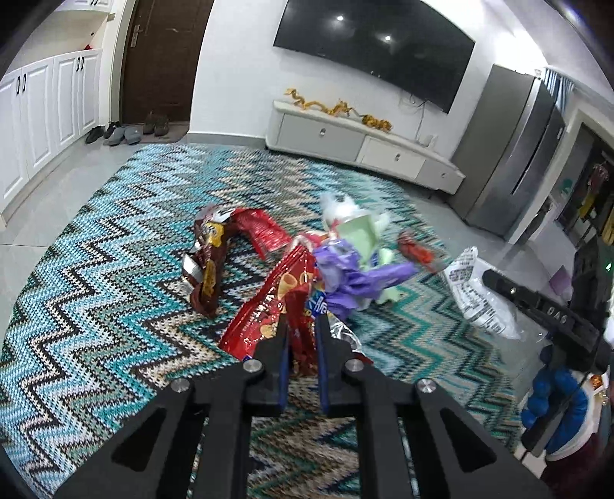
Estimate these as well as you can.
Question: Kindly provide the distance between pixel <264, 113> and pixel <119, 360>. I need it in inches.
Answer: 69.4 inches

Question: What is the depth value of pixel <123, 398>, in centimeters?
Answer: 11.0 centimeters

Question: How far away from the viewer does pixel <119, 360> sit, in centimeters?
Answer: 12.9 centimeters

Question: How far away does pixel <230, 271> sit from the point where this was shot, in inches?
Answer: 8.8 inches

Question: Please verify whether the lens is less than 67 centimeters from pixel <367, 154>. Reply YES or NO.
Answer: NO

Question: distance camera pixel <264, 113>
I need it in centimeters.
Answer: 147.0 centimeters

